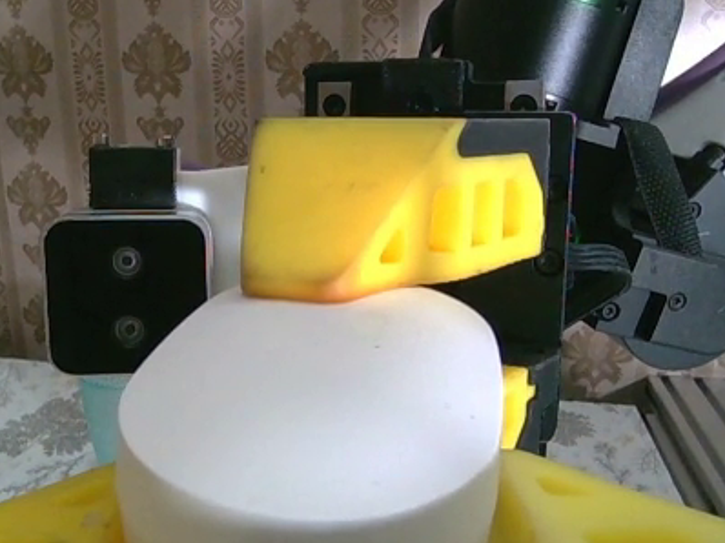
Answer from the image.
The charging case seen at 303,467 — depth?

about 65 millimetres

Determine whether pixel 223,82 is positioned farther from the camera than pixel 290,296. Write 1 for yes and 0 for no.

1

What is the direct line distance between pixel 223,82 and the charging case seen at 303,467?

about 627 millimetres

